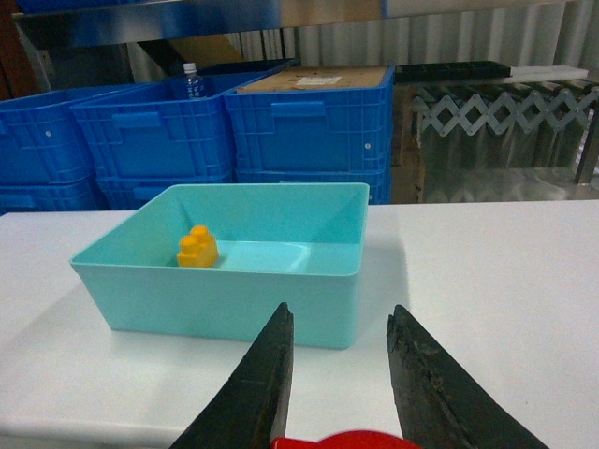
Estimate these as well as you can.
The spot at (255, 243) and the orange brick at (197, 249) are 109 millimetres apart.
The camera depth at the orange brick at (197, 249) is 508 millimetres.
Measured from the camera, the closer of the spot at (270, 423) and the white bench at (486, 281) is the spot at (270, 423).
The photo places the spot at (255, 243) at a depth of 594 millimetres.
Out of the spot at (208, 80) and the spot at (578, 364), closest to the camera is the spot at (578, 364).
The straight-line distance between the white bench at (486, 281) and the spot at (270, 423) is 468 millimetres.
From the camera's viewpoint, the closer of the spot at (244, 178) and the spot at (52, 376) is the spot at (52, 376).
